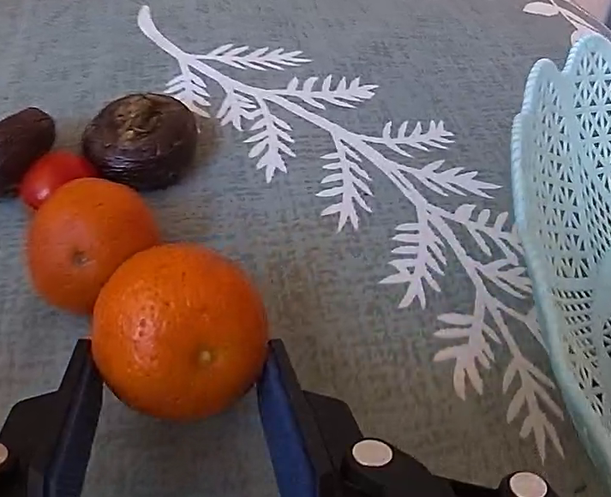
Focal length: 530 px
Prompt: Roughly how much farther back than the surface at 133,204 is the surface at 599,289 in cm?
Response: 3.6 centimeters

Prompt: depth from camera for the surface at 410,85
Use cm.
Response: 23.8 centimeters

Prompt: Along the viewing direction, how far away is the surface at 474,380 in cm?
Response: 15.1 centimeters

